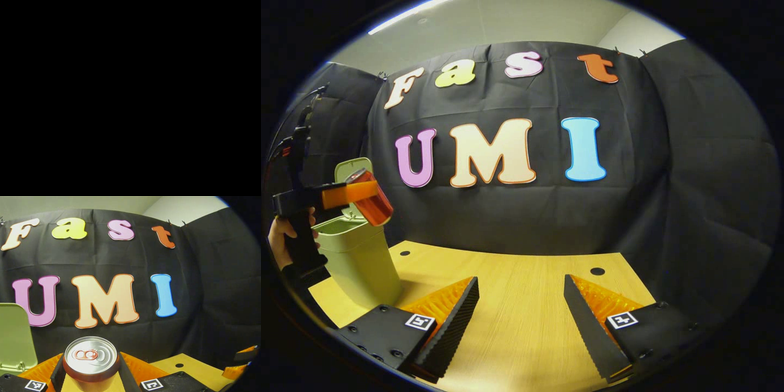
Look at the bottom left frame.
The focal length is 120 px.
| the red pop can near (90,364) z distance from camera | 9.3 cm |
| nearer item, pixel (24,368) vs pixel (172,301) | pixel (24,368) |
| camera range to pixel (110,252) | 65.8 cm |
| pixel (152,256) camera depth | 75.2 cm |
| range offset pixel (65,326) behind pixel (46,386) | 46.7 cm |
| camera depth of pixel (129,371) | 9.0 cm |
